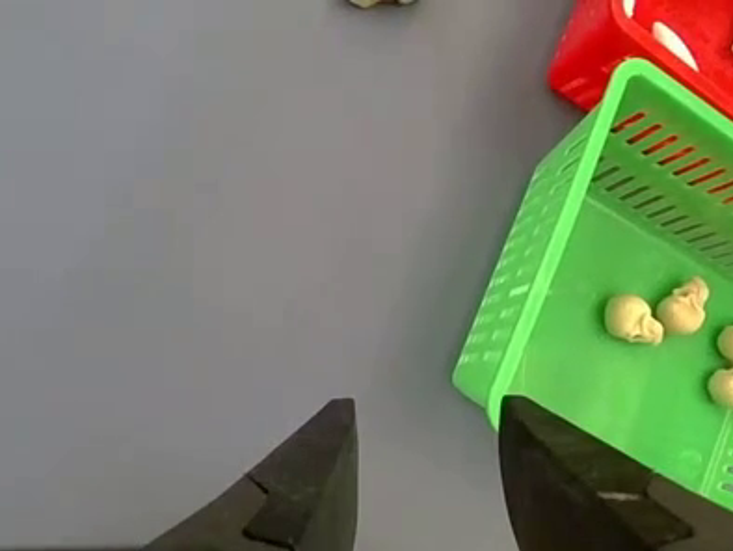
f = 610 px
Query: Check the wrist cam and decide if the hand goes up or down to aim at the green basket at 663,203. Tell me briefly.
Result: Nudge it up.
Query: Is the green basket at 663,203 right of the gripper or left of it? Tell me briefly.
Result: I'd say right.
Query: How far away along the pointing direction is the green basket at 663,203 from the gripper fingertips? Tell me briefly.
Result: Around 12.5 centimetres to go.
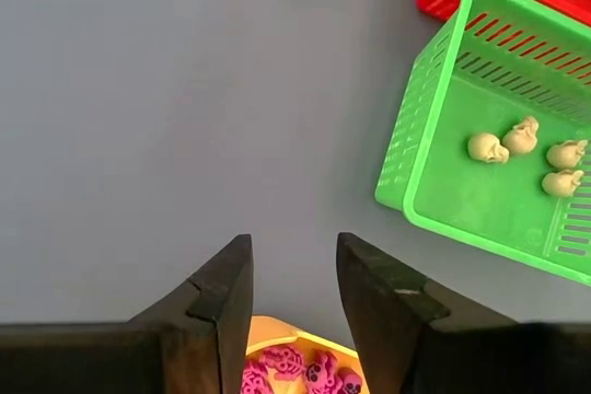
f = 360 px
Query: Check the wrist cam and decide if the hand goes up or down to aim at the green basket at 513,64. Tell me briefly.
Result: Nudge it up.
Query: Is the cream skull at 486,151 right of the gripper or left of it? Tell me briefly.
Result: I'd say right.
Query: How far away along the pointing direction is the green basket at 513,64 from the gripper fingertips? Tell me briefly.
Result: Around 10.8 centimetres to go.
